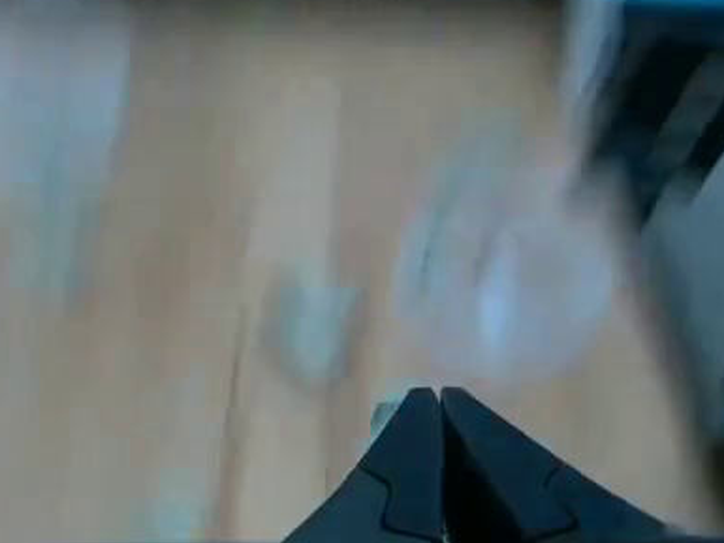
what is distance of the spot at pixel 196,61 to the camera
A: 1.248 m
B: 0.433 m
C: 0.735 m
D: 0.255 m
B

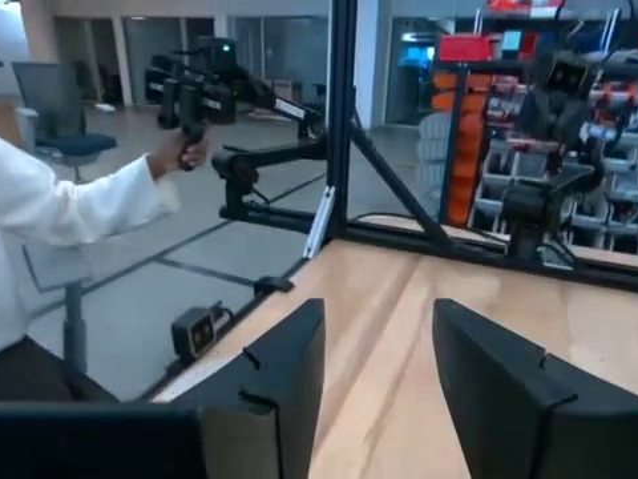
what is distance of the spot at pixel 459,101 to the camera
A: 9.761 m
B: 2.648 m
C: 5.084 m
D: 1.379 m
B

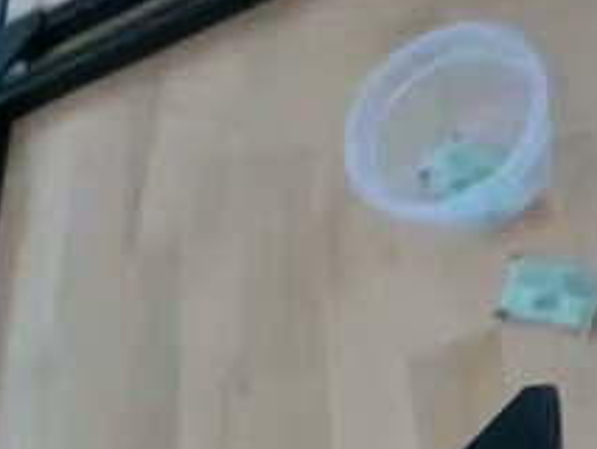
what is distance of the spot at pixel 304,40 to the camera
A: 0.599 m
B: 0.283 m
A

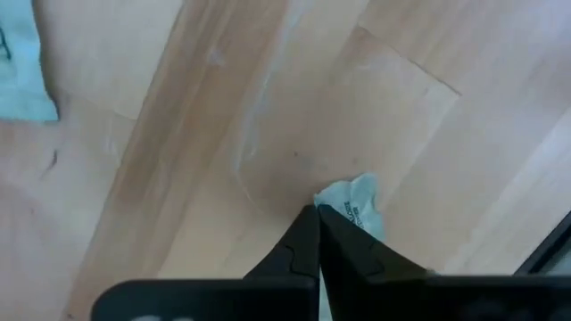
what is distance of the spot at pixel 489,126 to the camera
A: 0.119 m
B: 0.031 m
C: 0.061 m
A

